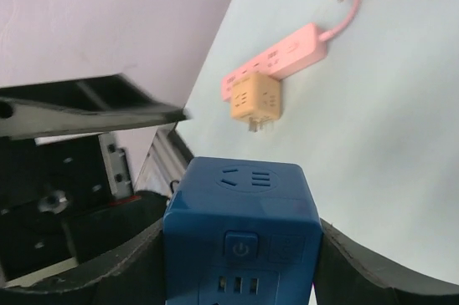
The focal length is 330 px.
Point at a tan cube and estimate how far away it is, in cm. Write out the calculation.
Location: (255, 100)
Edges: (229, 101), (281, 101)
Size in pixels = 281 - 229 = 52 px
Actual size ≈ 7.6 cm
Depth = focal length × actual size / size in pixels = 330 × 7.6 / 52 = 48.2 cm
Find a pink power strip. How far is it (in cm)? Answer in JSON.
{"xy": [277, 54], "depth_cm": 45.6}
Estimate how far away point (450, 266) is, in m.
0.284
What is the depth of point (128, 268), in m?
0.089
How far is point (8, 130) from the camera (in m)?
0.162
